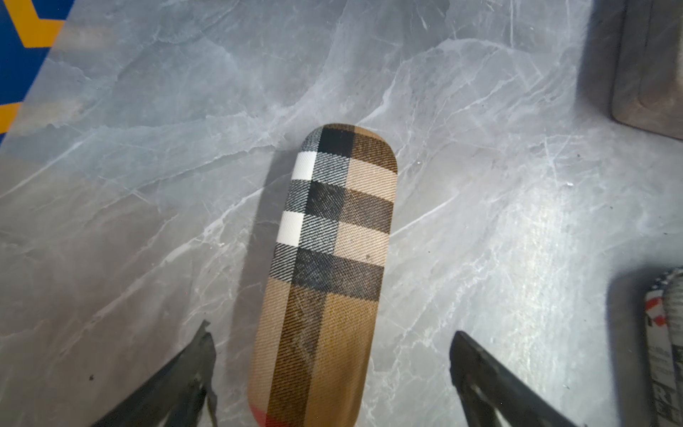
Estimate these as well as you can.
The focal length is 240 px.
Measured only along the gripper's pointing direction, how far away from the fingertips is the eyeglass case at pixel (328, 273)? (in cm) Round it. 3
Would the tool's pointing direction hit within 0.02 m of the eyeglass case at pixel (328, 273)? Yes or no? Yes.
